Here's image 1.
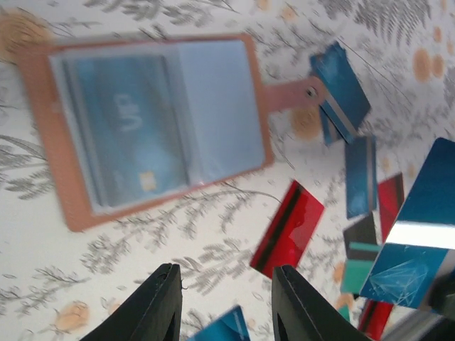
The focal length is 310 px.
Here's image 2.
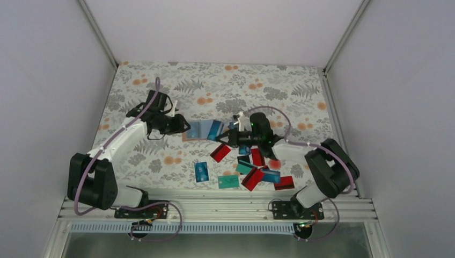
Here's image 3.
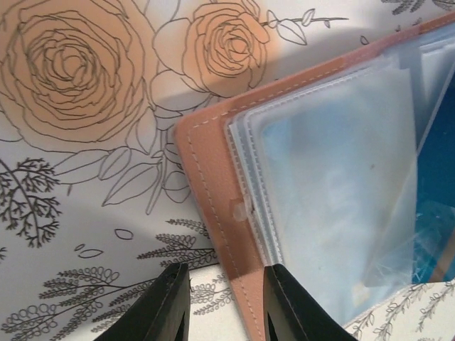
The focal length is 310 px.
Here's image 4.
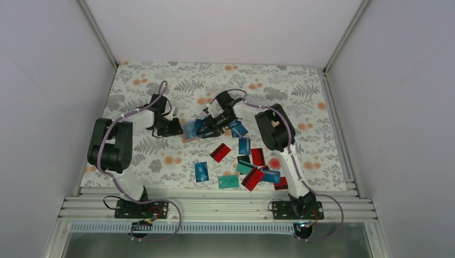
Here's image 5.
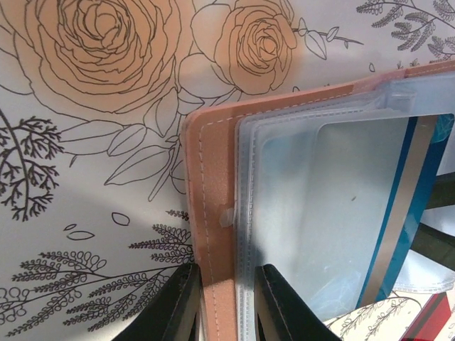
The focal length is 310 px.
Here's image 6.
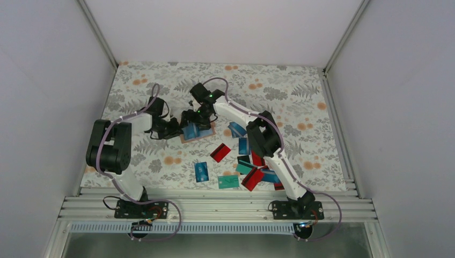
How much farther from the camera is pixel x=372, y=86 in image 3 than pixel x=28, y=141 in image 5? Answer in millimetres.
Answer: 42
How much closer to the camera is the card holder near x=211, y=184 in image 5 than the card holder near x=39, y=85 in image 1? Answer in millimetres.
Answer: 75
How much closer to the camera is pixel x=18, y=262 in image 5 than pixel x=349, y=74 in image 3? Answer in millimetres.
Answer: 32
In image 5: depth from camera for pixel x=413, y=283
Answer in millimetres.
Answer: 155
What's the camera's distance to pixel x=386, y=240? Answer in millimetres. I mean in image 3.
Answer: 127
